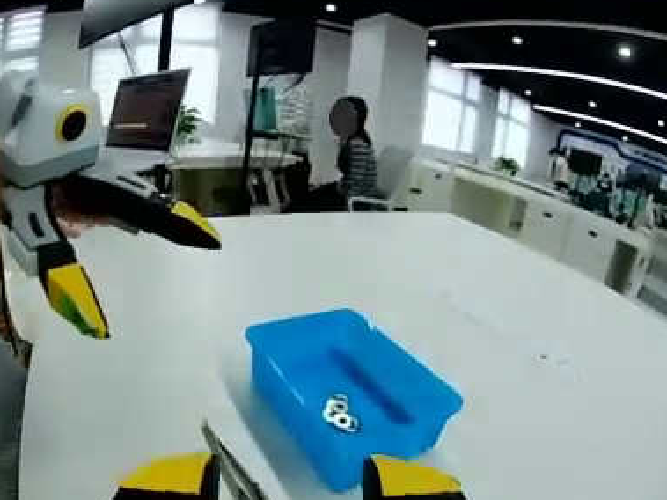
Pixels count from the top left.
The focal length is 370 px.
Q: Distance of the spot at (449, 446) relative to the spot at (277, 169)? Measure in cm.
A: approx. 238.4 centimeters
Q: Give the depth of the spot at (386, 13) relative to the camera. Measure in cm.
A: approx. 383.4 centimeters
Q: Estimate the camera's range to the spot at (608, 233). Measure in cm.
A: approx. 199.7 centimeters
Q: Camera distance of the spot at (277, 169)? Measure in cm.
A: approx. 250.4 centimeters
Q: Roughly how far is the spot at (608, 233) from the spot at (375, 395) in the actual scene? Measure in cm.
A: approx. 247.0 centimeters
